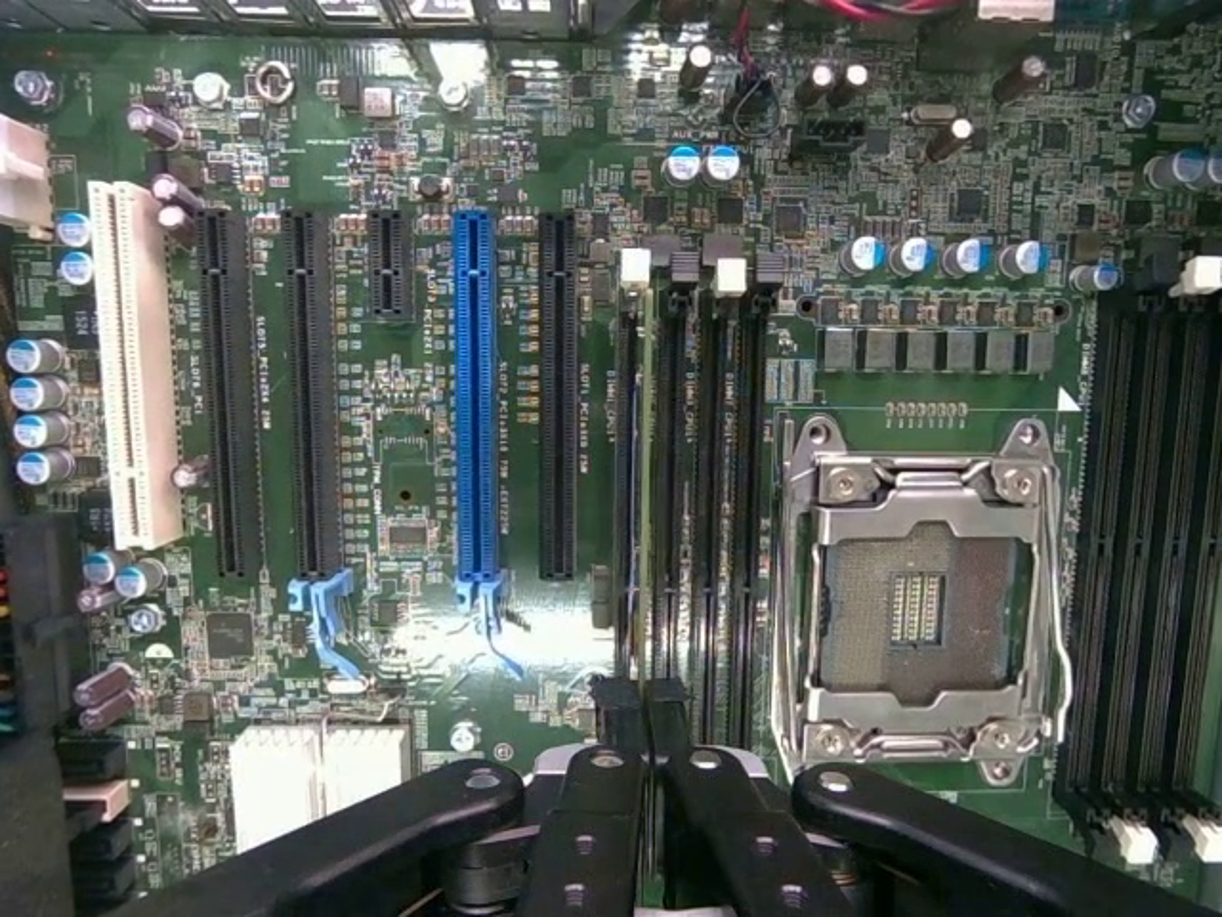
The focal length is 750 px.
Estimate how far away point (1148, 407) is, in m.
0.196
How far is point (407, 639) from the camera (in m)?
0.201
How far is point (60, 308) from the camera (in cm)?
18.6
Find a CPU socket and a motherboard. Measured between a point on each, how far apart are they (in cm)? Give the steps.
CPU socket: pixel (919, 644), depth ≈ 20.2 cm
Motherboard: pixel (464, 383), depth ≈ 18.5 cm
Offset in the image plane ≈ 13.7 cm
Depth offset = 20.2 − 18.5 = 1.7 cm
Straight-line distance = √(offset in the image plane² + depth offset²) = √(13.7² + 1.7²) = 13.8 cm
